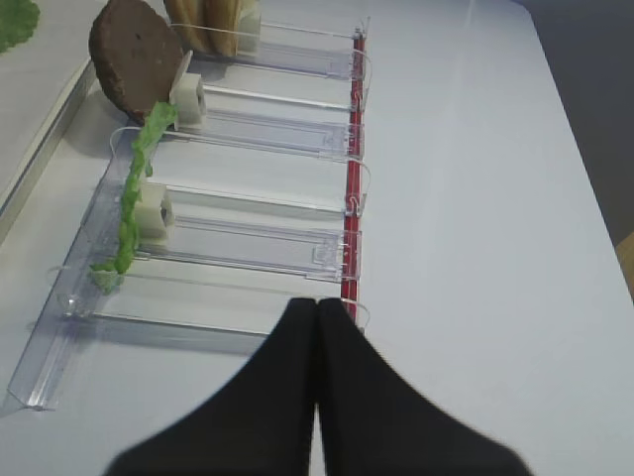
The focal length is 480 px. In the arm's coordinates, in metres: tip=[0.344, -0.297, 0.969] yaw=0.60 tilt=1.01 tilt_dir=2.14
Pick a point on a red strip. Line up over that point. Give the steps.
Red strip: at (349, 198)
Going straight down, the gripper lands at: (299, 457)
Error right in the image ≈ 0.033 m
Error up in the image ≈ 0.182 m
Image right, in the arm's axes = (cos(yaw), sin(yaw)) = (cos(0.60), sin(0.60)) = (0.825, 0.565)
Image up, in the arm's axes = (-sin(yaw), cos(yaw)) = (-0.565, 0.825)
Move = error right * image right + error up * image up = 0.033 * (0.825, 0.565) + 0.182 * (-0.565, 0.825) = (-0.076, 0.169) m
Target = tip + move = (0.344, -0.297) + (-0.076, 0.169) = (0.268, -0.128) m
Distance to move = sqrt((-0.076)^2 + 0.169^2) = 0.185 m
Lined up before the move (within 0.02 m)? 0.185 >= 0.02, so no
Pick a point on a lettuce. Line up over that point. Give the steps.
Lettuce: at (134, 198)
Going straight down, the gripper lands at: (299, 457)
Error right in the image ≈ -0.086 m
Error up in the image ≈ 0.096 m
Image right, in the arm's axes = (cos(yaw), sin(yaw)) = (cos(0.60), sin(0.60)) = (0.825, 0.565)
Image up, in the arm's axes = (-sin(yaw), cos(yaw)) = (-0.565, 0.825)
Move = error right * image right + error up * image up = -0.086 * (0.825, 0.565) + 0.096 * (-0.565, 0.825) = (-0.125, 0.031) m
Target = tip + move = (0.344, -0.297) + (-0.125, 0.031) = (0.219, -0.266) m
Distance to move = sqrt((-0.125)^2 + 0.031^2) = 0.129 m
Lined up before the move (within 0.02 m)? 0.129 >= 0.02, so no
